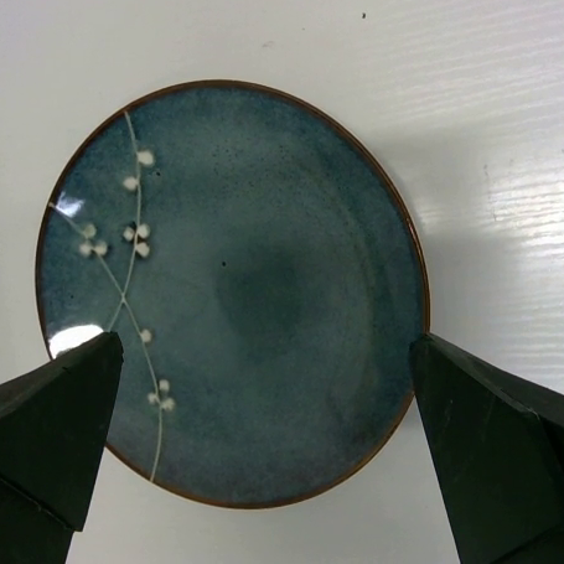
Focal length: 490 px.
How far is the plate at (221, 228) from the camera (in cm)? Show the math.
True span ≈ 20.8 cm
Opposite edges: (121, 109), (350, 473)
Span in the image = √((350 - 121)² + (473 - 109)²) = 430 px
Distance = focal length × true span / span in the image = 490 × 20.8 / 430 = 23.7 cm
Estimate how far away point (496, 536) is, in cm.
9.4
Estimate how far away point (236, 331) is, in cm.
25.5
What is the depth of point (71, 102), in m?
0.282
